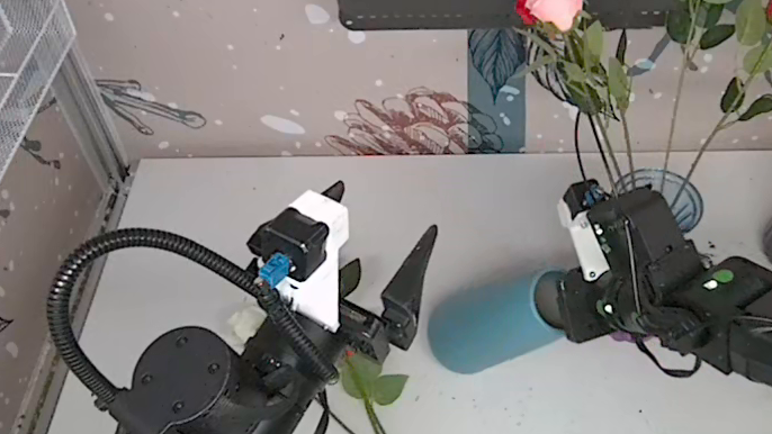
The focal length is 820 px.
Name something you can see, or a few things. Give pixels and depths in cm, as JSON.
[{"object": "pink artificial rose", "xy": [573, 60], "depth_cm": 84.5}, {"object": "blue artificial rose", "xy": [701, 20], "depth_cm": 87.1}]
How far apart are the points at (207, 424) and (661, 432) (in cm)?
63.7
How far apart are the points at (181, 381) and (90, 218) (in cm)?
90.6
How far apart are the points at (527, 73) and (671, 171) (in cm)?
33.9
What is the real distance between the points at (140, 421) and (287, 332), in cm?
9.2
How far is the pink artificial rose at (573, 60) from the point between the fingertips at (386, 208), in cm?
33.7
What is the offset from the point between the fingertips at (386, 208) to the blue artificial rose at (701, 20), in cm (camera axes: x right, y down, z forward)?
31.0, -20.8, 26.9
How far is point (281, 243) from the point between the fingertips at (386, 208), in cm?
14.3
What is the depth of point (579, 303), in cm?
77.7
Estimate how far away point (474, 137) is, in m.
1.27
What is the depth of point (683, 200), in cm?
92.1
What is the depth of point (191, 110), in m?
1.23
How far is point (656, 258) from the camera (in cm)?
66.4
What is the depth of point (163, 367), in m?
0.46
